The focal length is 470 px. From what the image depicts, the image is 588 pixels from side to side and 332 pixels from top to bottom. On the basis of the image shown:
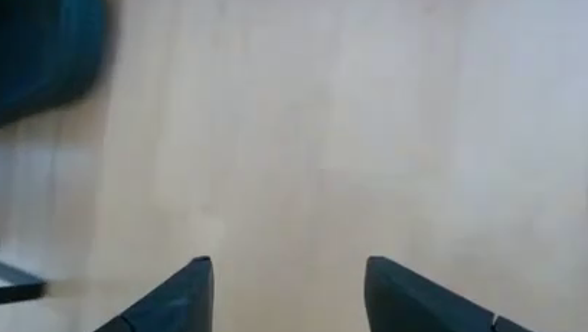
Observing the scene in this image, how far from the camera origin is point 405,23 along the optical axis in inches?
7.13

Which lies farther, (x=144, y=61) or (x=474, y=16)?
(x=144, y=61)

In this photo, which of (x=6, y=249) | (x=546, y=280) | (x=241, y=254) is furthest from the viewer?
(x=6, y=249)

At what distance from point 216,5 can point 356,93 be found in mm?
86

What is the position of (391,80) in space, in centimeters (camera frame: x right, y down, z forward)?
(3.5, -3.1, 18.1)

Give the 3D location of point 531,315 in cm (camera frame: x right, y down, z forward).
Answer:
(7.3, 4.7, 15.0)

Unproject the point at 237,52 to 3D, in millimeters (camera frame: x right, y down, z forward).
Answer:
(-26, -51, 214)

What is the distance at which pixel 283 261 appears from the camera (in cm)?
19.0

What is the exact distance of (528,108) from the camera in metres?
0.16

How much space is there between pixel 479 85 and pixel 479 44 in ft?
0.05

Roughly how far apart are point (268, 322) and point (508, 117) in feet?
0.38

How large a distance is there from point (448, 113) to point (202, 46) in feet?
0.39

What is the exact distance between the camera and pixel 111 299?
232mm

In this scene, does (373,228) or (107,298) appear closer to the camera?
(373,228)

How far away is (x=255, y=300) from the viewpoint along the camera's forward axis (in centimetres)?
19.4

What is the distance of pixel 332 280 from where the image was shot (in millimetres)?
180

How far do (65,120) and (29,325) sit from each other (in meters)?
0.13

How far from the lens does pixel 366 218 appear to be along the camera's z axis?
0.18 m

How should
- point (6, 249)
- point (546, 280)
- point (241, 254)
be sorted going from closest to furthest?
point (546, 280), point (241, 254), point (6, 249)

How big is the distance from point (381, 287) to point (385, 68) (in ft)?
0.36

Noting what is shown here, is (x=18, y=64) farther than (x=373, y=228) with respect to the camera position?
Yes

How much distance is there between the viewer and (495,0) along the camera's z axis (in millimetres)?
168

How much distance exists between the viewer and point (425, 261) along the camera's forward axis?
166mm
